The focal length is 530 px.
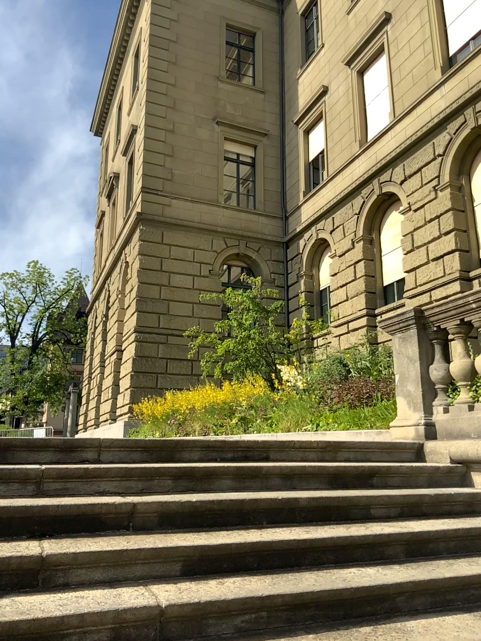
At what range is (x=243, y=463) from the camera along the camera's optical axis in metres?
3.23

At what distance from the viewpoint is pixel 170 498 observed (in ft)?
8.65

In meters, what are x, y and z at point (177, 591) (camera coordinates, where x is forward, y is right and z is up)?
(2.06, -0.24, -1.07)

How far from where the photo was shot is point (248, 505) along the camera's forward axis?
280 centimetres

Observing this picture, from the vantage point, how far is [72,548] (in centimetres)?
219

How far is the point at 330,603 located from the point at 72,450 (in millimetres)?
1639

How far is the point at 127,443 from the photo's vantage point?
3227 millimetres

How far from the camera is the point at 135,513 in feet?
8.38

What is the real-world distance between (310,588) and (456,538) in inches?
42.8

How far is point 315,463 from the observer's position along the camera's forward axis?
3420mm

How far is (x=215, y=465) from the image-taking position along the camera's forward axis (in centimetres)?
312

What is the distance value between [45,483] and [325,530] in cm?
144

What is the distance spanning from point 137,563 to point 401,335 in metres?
3.14

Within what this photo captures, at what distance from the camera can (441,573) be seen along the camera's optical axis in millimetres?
2379

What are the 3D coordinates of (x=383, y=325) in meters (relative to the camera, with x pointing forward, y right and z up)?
(4.82, 1.30, -0.11)

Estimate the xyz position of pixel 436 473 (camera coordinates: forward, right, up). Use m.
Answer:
(3.61, 1.33, -1.08)
